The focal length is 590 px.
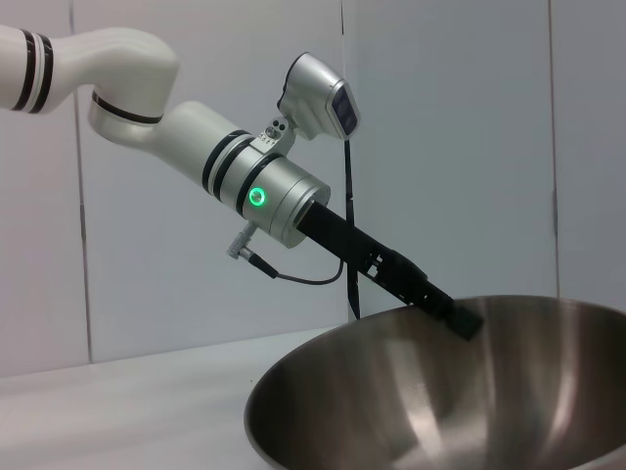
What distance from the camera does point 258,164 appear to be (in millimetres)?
459

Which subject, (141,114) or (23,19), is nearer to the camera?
(141,114)

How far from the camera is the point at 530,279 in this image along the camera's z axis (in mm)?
690

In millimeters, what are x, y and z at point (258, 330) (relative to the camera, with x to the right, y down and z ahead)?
(-91, 140, 880)

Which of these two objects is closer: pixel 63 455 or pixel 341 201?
pixel 63 455

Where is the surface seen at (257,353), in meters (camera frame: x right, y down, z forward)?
(-0.083, 0.158, 0.794)

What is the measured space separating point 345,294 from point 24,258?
18.20 inches

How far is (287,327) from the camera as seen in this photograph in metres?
0.903

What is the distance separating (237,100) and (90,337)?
0.383 m

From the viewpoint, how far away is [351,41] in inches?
36.41

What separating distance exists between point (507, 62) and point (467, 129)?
0.094m

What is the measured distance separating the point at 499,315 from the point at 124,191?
536 millimetres

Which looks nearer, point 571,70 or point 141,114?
point 141,114

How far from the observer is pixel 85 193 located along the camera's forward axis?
77.2 cm

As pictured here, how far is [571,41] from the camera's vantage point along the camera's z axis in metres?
0.619

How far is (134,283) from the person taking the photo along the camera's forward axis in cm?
80.2

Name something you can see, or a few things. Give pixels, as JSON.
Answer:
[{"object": "bowl", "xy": [440, 401]}]

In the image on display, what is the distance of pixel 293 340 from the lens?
0.861 metres
